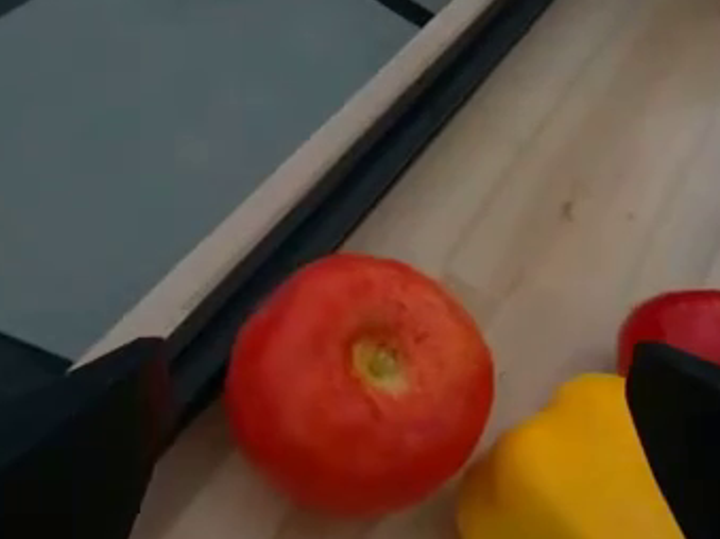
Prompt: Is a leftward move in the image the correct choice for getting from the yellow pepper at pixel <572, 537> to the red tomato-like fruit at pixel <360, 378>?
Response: yes

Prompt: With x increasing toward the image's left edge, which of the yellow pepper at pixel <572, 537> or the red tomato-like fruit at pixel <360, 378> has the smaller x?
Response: the yellow pepper

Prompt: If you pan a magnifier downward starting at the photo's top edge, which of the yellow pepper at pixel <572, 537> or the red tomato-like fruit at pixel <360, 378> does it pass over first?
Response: the red tomato-like fruit

